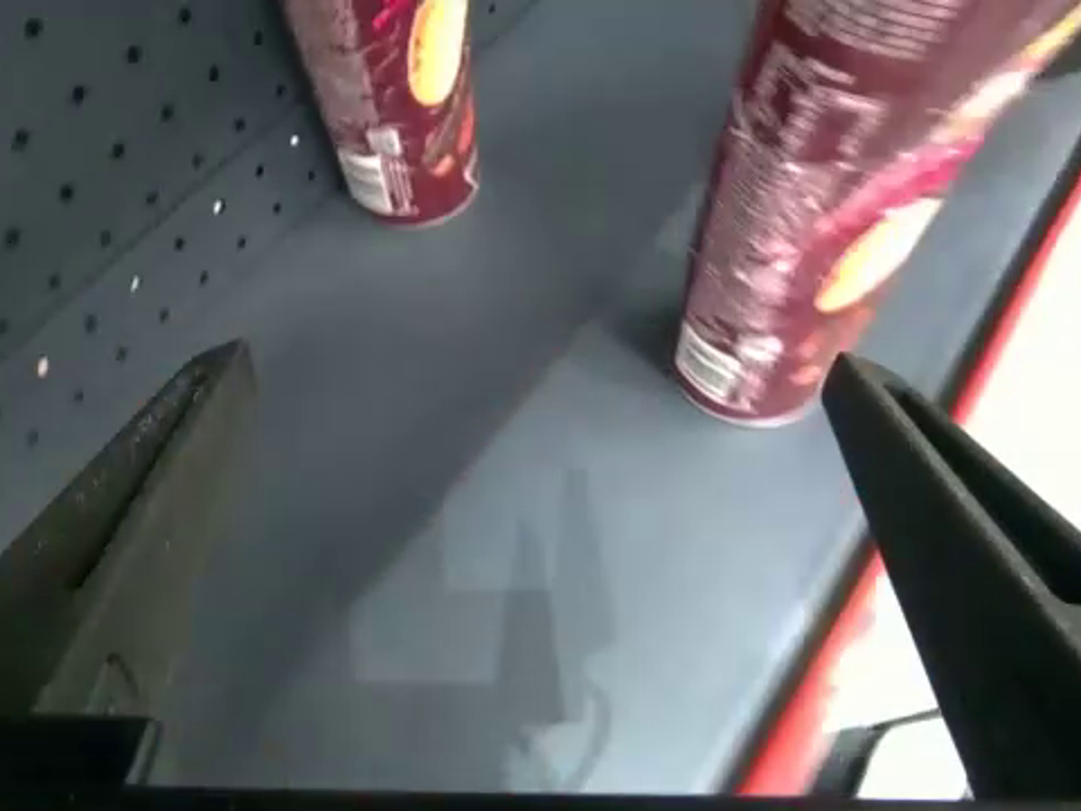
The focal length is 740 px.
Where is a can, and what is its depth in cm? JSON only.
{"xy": [381, 46], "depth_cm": 26.4}
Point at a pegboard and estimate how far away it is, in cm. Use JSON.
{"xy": [12, 145], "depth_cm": 24.2}
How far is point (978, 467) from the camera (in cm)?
9.3
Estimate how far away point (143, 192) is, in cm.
28.8
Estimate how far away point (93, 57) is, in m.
0.245
